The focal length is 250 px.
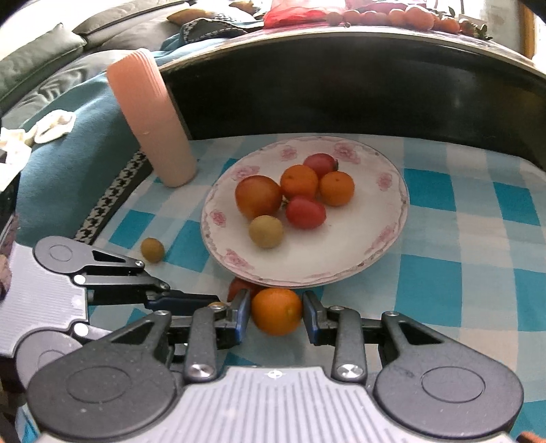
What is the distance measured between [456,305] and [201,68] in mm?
371

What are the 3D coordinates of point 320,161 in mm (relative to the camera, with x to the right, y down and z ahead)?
(43, -70, 226)

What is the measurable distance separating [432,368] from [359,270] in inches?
3.98

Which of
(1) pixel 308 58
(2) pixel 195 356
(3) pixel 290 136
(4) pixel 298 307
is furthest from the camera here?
(3) pixel 290 136

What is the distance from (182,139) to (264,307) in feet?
0.792

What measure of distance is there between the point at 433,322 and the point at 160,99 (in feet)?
1.063

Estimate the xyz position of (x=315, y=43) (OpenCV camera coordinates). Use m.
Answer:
(0.042, -0.197, 0.201)

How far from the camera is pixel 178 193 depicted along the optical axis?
0.996 feet

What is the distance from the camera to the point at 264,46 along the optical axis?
0.720ft

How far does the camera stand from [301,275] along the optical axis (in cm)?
18.1

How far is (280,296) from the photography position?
12.7cm

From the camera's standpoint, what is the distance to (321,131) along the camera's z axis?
0.301m

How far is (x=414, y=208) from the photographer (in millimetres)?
206

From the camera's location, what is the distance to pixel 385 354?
77mm

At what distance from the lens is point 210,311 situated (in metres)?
0.094

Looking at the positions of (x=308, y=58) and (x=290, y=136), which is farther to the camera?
(x=290, y=136)

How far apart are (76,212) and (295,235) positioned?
271 millimetres

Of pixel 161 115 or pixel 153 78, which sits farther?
pixel 161 115

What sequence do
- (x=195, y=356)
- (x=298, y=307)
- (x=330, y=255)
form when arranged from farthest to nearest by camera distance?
1. (x=330, y=255)
2. (x=298, y=307)
3. (x=195, y=356)

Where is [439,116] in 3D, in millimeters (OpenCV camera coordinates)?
(184, -135, 215)

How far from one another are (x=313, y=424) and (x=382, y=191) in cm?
20.1

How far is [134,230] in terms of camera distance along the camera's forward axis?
27.7 centimetres

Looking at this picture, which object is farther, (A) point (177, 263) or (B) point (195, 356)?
(A) point (177, 263)
